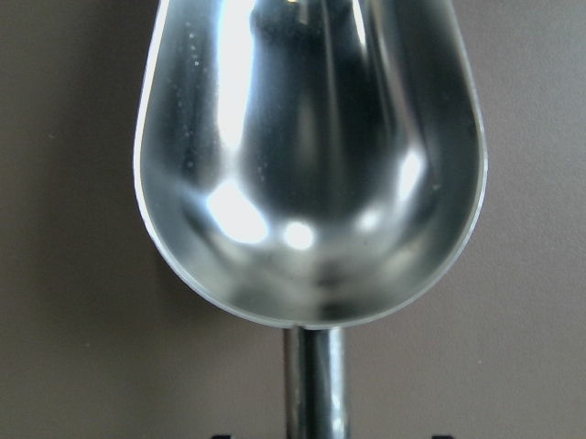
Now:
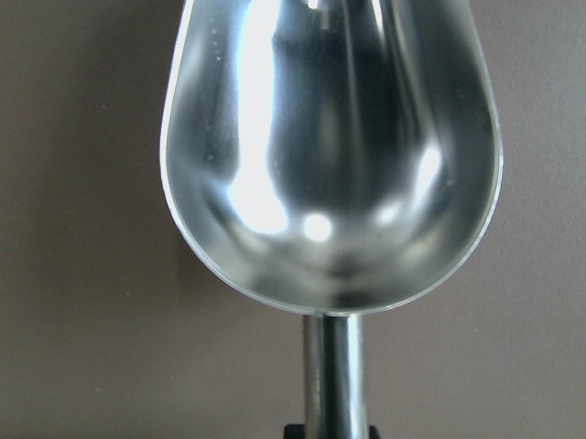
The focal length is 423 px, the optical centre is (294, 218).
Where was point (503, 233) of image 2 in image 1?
[502, 254]
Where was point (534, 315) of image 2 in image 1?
[541, 341]
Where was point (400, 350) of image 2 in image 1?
[397, 388]
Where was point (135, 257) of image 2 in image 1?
[97, 300]
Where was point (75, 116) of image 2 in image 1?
[23, 147]
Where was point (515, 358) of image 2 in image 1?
[523, 389]
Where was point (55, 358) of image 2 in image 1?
[12, 417]
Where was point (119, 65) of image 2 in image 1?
[70, 88]
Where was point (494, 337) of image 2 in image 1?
[500, 368]
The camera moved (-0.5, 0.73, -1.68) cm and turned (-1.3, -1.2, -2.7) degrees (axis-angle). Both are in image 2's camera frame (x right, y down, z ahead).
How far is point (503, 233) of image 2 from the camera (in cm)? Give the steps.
Same point in image 1: (502, 254)
Lens distortion: small
Corrected for the turn = (502, 254) rotated by (1.3, 1.2, 2.7) degrees = (511, 255)
Disparity in y = 255 - 233 = 22 px
Pixels from centre = 255 - 218 = 37 px
Depth = (focal length * move down - pixels from centre * move ahead) / disparity = (423 * 0.73 - 37 * (-1.68)) / 22 = (308.79 - (-62.16)) / 22 = 370.95 / 22 = 16.9 cm
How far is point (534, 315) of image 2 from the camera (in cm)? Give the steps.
Same point in image 1: (541, 341)
Lens distortion: small
Corrected for the turn = (541, 341) rotated by (1.3, 1.2, 2.7) degrees = (545, 344)
Disparity in y = 344 - 315 = 29 px
Pixels from centre = 344 - 218 = 126 px
Depth = (focal length * move down - pixels from centre * move ahead) / disparity = (423 * 0.73 - 126 * (-1.68)) / 29 = (308.79 - (-211.68)) / 29 = 520.47 / 29 = 17.9 cm
